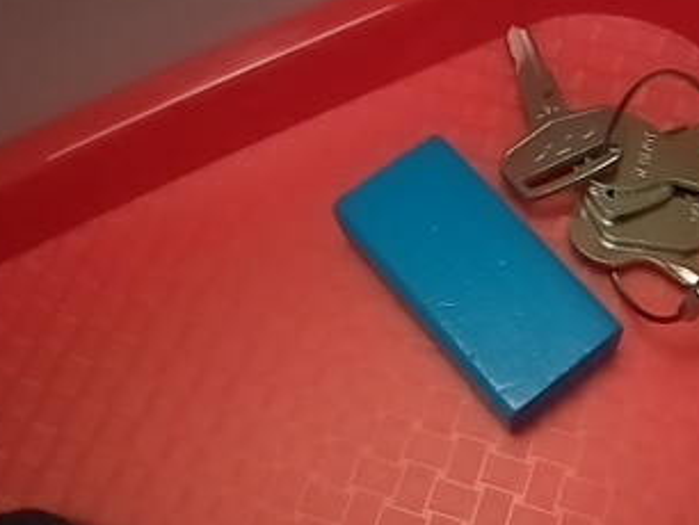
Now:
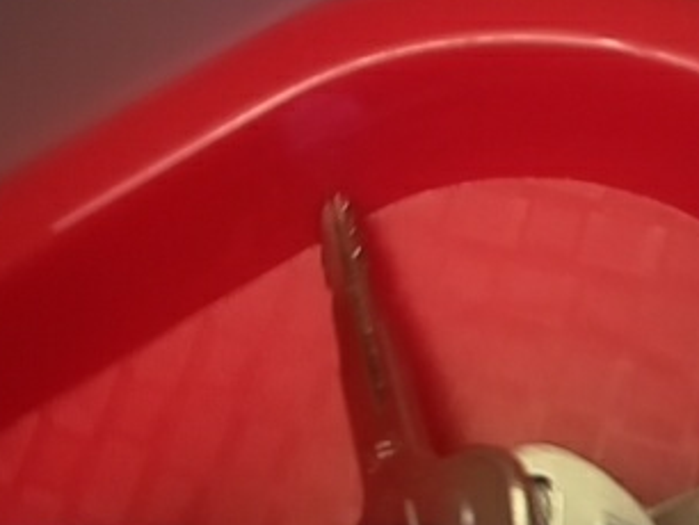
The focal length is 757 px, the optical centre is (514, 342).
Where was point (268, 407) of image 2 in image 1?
[482, 102]
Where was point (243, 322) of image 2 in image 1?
[466, 68]
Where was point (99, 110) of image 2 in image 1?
out of view
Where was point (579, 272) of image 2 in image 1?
[625, 54]
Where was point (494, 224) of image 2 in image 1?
[586, 33]
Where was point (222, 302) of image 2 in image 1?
[455, 59]
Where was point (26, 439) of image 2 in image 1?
[357, 113]
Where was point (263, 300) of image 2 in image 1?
[476, 59]
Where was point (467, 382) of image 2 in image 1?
[576, 94]
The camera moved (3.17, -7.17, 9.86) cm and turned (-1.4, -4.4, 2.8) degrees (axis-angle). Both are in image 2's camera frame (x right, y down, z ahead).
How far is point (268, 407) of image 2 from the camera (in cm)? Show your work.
Same point in image 1: (482, 102)
Lens distortion: small
With the camera's turn undone = (482, 102) rotated by (1.4, 4.4, -2.8) degrees = (528, 82)
Disparity in y = 82 − 407 = -325 px
Pixels from centre = 82 − 342 = -260 px
Depth = (focal length × move down − pixels from centre × move ahead) ÷ disparity = (757 × (-7.17) − (-260) × 9.86) ÷ (-325) = (-5427.69 − (-2563.6)) ÷ (-325) = -2864.09 ÷ (-325) = 8.8 cm
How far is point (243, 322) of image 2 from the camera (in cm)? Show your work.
Same point in image 1: (466, 68)
Lens distortion: small
With the camera's turn undone = (466, 68) rotated by (1.4, 4.4, -2.8) degrees = (510, 49)
Disparity in y = 49 − 322 = -273 px
Pixels from centre = 49 − 342 = -293 px
Depth = (focal length × move down − pixels from centre × move ahead) ÷ disparity = (757 × (-7.17) − (-293) × 9.86) ÷ (-273) = (-5427.69 − (-2888.98)) ÷ (-273) = -2538.71 ÷ (-273) = 9.3 cm
